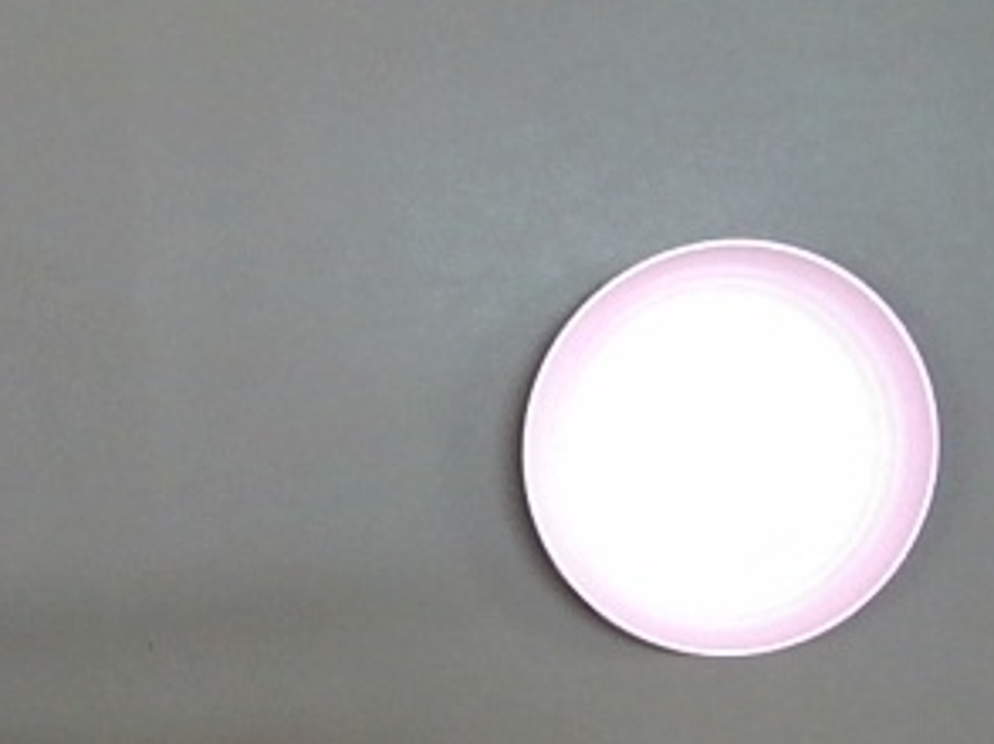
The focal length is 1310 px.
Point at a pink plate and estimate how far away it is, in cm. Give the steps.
Location: (731, 448)
Endpoints: (580, 597), (879, 298)
Size in the image = √((879 − 580)² + (597 − 298)²) = 423 px
Real size ≈ 19.9 cm
Depth = focal length × real size ÷ size in the image = 1310 × 19.9 ÷ 423 = 61.6 cm
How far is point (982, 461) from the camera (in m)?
0.64
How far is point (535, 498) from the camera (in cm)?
62.7
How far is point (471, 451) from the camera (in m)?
0.64
